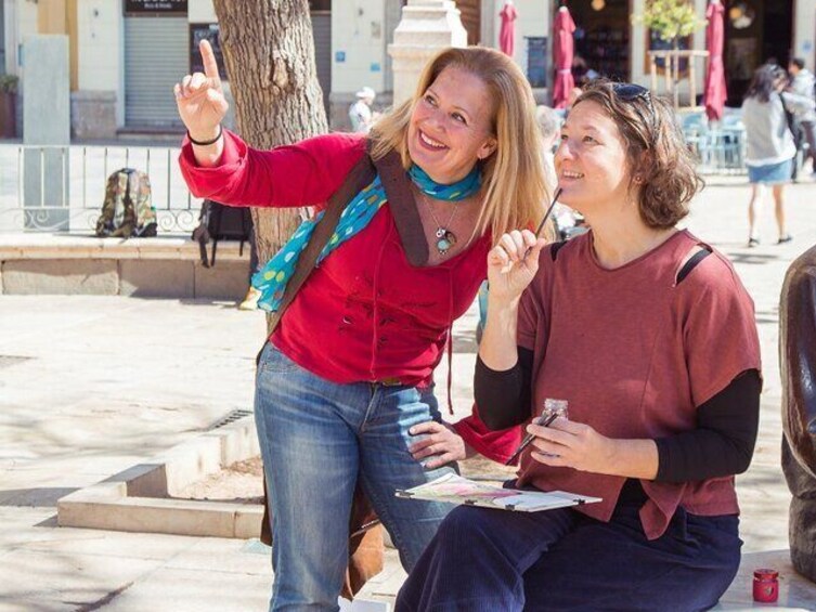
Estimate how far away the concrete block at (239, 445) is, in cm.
682.4
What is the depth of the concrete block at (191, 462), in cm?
641.8
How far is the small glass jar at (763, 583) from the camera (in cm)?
321.7
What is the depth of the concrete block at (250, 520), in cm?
562.5
